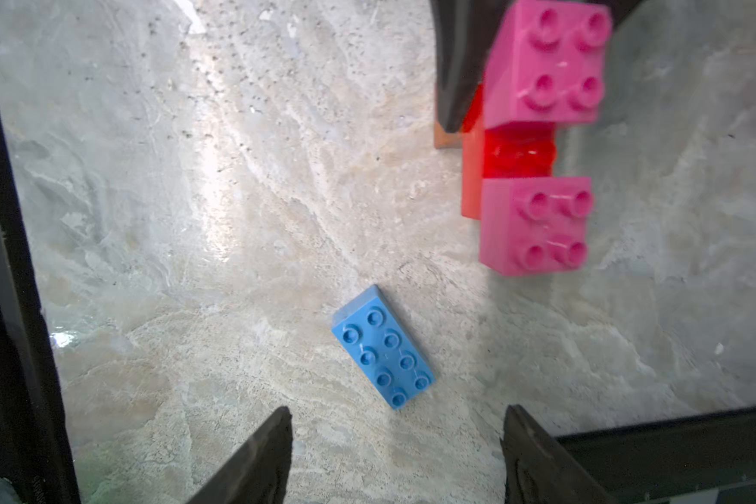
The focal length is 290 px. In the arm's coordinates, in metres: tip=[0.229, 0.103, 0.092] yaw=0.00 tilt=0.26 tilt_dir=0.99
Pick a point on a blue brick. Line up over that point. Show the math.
Blue brick: at (383, 347)
Where the gripper would land: (376, 324)
Offset right in the picture: about 0.004 m
Offset up in the picture: about -0.014 m
Picture right, in the arm's axes = (cos(yaw), sin(yaw)) = (cos(0.00), sin(0.00)) = (1.000, 0.000)
Picture up, in the arm's axes = (-sin(yaw), cos(yaw)) = (0.000, 1.000)
Move = offset right * picture right + offset up * picture up = 0.004 * (1.000, 0.000) + (-0.014) * (0.000, 1.000) = (0.004, -0.014) m
New position = tip + move = (0.229, 0.103) + (0.004, -0.014) = (0.233, 0.089) m
Distance to move = sqrt(0.004^2 + (-0.014)^2) = 0.015 m
Lined up to begin with (within 0.02 m)? 0.015 < 0.02, so yes
